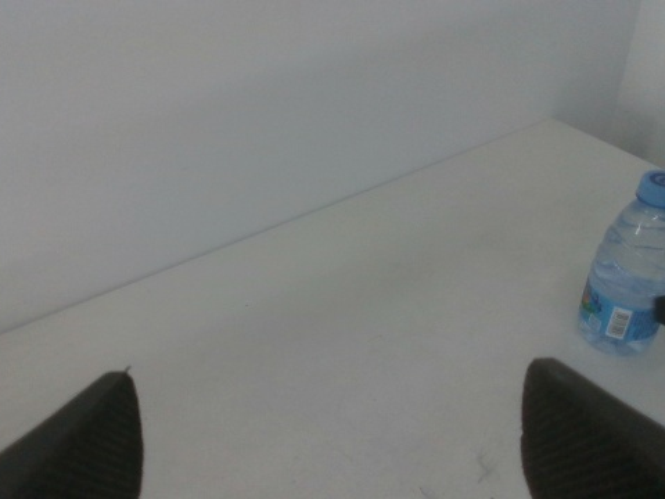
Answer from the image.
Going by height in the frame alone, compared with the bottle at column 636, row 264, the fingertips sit lower.
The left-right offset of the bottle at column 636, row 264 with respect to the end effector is 241 mm to the right.
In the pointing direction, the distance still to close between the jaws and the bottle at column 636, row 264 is 333 mm.
